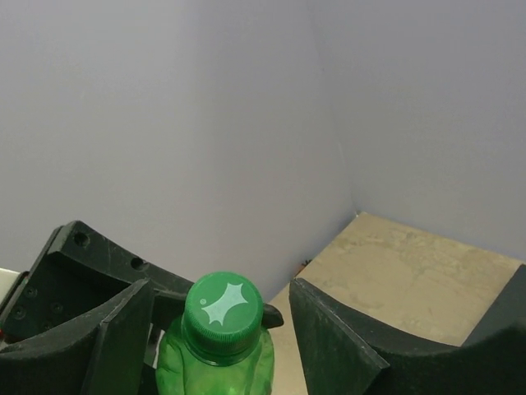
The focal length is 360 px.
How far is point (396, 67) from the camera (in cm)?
66.0
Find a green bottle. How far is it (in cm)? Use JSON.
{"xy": [216, 346], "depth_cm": 13.3}
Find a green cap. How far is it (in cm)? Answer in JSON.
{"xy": [223, 308], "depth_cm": 13.6}
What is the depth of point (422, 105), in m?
0.659
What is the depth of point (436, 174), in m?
0.714
